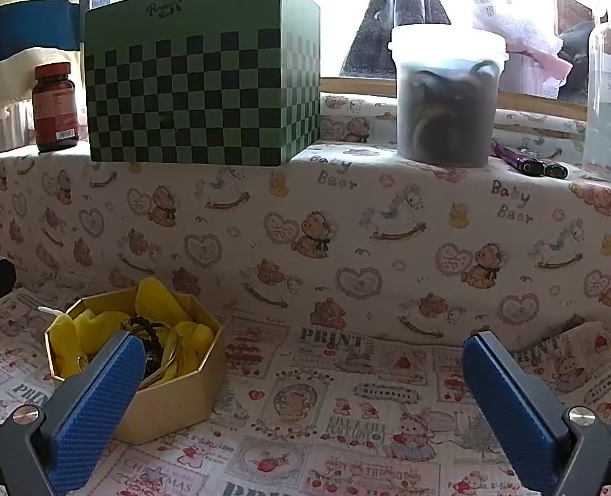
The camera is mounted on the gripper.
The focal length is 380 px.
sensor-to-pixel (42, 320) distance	11.8 inches
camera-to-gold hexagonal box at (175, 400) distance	7.7 inches
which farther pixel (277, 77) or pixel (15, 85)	Pixel (15, 85)
